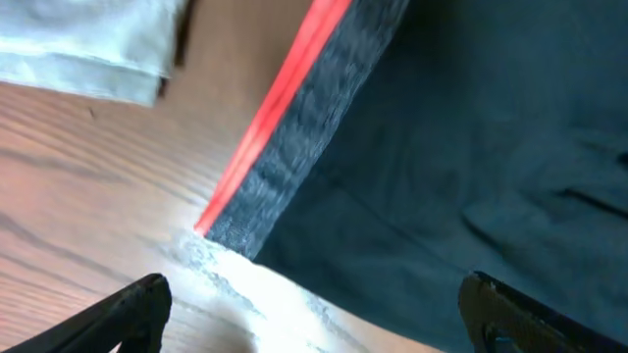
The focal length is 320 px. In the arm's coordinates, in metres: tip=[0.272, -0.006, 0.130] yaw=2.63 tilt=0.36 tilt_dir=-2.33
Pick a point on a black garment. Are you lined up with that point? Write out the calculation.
Black garment: pixel (467, 179)
Spot straight below the gripper: (297, 203)
Error right in the picture ~ 0.129 m
Error up in the picture ~ 0.017 m
Picture right, in the arm's axes = (cos(yaw), sin(yaw)) = (cos(2.63), sin(2.63)) = (-0.872, 0.490)
Picture up, in the arm's axes = (-sin(yaw), cos(yaw)) = (-0.490, -0.872)
Move = error right * picture right + error up * picture up = 0.129 * (-0.872, 0.490) + 0.017 * (-0.490, -0.872) = (-0.121, 0.048) m
Goal = tip + move = (0.272, -0.006) + (-0.121, 0.048) = (0.151, 0.042) m
Length of the move = sqrt((-0.121)**2 + 0.048**2) = 0.130 m
Lined up (within 0.02 m)? 0.130 >= 0.02, so no
